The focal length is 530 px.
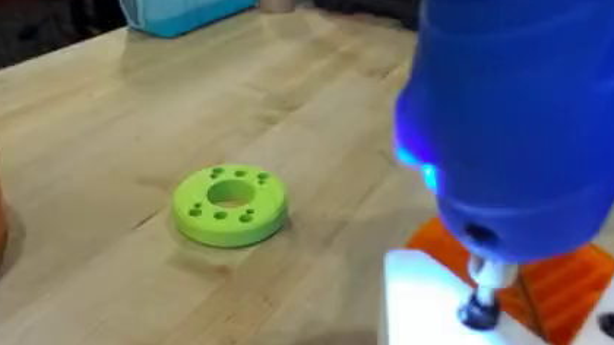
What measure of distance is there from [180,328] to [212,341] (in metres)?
0.024

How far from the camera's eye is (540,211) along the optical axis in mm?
113

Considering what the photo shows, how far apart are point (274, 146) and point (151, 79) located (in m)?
0.198

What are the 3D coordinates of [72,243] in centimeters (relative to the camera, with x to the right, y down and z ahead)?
(-17.1, 5.2, 41.0)

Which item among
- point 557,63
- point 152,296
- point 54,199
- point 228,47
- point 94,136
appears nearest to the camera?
point 557,63

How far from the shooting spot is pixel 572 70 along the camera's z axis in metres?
0.093

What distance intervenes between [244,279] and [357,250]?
0.089 meters

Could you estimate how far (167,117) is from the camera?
571mm

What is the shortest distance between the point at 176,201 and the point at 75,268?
0.083 m

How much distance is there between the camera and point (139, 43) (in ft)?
2.384

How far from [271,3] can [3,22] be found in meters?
2.369

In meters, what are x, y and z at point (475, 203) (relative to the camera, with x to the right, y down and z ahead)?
(0.035, 0.006, 0.107)

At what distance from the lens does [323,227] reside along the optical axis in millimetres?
436

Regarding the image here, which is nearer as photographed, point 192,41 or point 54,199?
point 54,199

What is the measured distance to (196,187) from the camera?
43.9 cm

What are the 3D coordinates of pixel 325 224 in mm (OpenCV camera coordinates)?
(16, 43, 439)

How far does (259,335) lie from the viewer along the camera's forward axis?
1.133 feet

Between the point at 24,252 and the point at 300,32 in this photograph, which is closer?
the point at 24,252

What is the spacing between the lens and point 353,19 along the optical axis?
2.813 ft

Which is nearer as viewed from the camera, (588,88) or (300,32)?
(588,88)

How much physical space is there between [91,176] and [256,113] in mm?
183

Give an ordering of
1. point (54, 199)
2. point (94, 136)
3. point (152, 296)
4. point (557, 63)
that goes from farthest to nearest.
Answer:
point (94, 136) → point (54, 199) → point (152, 296) → point (557, 63)

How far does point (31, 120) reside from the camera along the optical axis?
552mm
